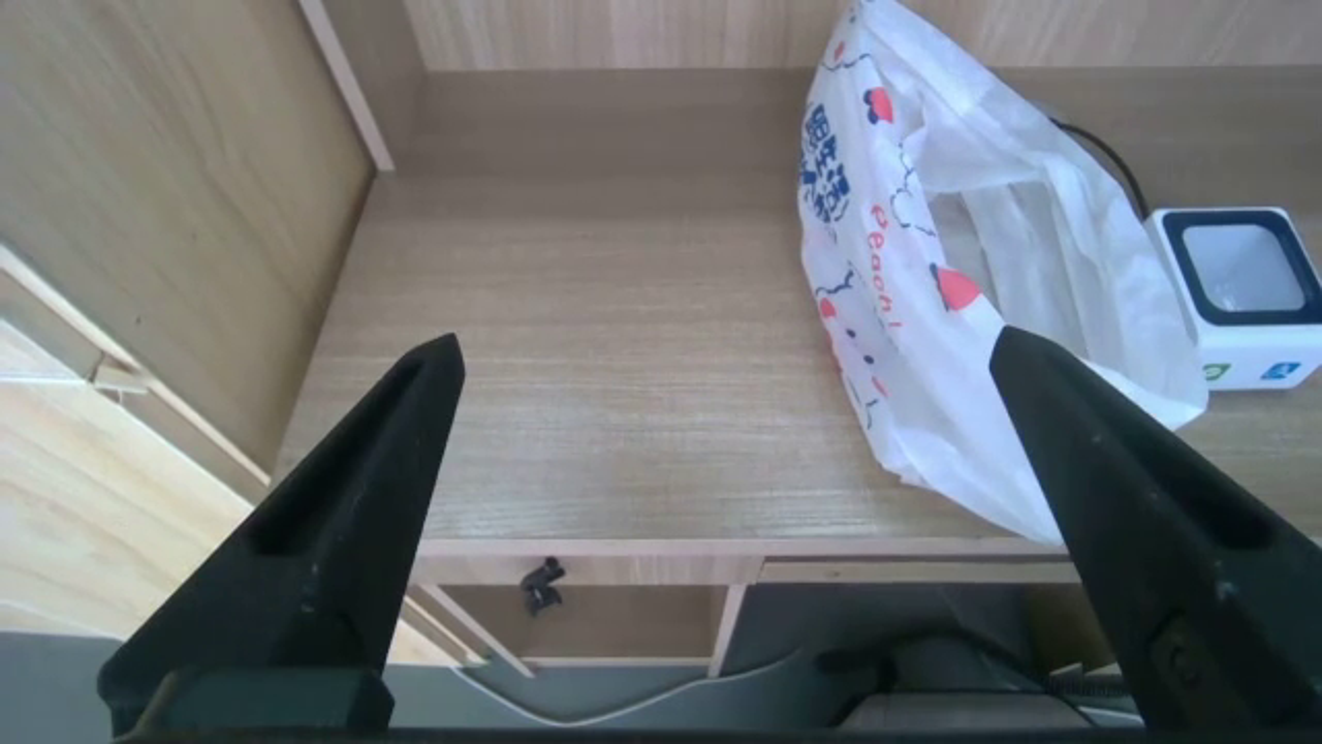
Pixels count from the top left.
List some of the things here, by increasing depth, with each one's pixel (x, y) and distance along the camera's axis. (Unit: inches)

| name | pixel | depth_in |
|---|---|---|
| small black object | [294, 616] | 2.8 |
| small black object | [1207, 600] | 2.9 |
| small black object | [540, 594] | 17.9 |
| white plastic bag | [940, 209] | 20.9 |

